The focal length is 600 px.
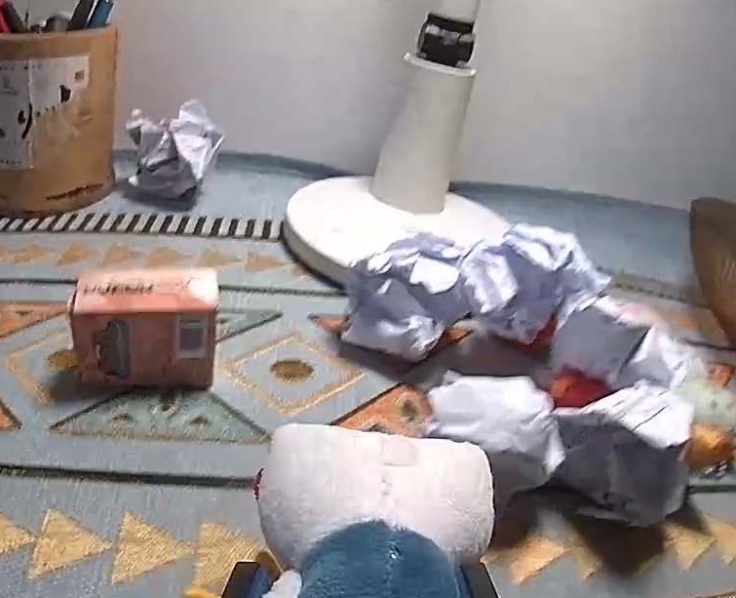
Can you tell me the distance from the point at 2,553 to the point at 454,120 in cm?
33.5

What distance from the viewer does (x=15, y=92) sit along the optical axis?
30.2 centimetres

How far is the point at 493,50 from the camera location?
1.386 ft

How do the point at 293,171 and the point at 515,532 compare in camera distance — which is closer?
the point at 515,532

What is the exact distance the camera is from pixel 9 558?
152 mm

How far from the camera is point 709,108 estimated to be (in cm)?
45.6

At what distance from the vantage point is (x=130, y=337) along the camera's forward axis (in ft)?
0.706

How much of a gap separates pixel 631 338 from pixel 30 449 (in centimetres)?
22.8

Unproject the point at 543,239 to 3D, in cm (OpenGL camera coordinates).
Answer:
(7.0, 2.6, -23.5)

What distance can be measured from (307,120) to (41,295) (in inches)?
9.39

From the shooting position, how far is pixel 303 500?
11.6 centimetres

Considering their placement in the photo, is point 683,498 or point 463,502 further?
point 683,498

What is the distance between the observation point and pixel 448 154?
0.380 m

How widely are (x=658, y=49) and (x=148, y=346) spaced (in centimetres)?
44.8

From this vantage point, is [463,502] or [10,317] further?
[10,317]

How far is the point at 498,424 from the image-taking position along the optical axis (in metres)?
0.185

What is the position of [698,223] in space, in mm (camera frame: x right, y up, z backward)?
(227, 62, -371)

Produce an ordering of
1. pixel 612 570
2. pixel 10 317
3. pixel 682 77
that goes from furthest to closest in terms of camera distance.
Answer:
pixel 682 77 → pixel 10 317 → pixel 612 570

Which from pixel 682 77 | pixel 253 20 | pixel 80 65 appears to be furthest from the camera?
pixel 682 77

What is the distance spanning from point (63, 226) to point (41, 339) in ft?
0.395

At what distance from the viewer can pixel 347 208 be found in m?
0.379

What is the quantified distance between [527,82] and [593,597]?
1.240 feet

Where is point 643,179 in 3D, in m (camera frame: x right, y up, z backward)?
(0.243, 0.115, -0.490)
